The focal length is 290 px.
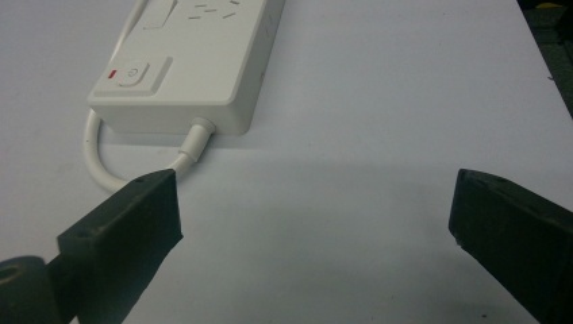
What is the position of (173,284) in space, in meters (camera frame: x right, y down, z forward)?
(-0.046, 0.051, 0.120)

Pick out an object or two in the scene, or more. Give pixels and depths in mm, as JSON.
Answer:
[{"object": "power strip", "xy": [192, 57], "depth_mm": 161}]

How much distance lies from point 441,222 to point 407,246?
0.057 feet

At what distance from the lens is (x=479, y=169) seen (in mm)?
125

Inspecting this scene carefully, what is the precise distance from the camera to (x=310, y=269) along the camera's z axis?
0.115 m

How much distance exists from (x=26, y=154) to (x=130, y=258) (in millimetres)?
167

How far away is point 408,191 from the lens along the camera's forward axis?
0.411 ft

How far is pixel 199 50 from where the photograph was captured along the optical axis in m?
0.163

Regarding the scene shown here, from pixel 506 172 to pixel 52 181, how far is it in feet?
0.743

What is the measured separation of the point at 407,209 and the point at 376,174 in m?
0.020

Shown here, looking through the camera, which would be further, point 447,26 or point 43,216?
point 447,26

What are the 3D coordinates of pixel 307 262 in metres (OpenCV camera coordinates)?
(0.009, 0.040, 0.116)

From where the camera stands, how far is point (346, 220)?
4.84 inches

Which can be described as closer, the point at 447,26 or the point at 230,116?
the point at 230,116

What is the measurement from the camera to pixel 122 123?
16.4 centimetres

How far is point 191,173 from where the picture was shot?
0.489ft

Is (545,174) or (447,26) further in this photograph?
(447,26)

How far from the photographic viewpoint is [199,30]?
17.4 cm
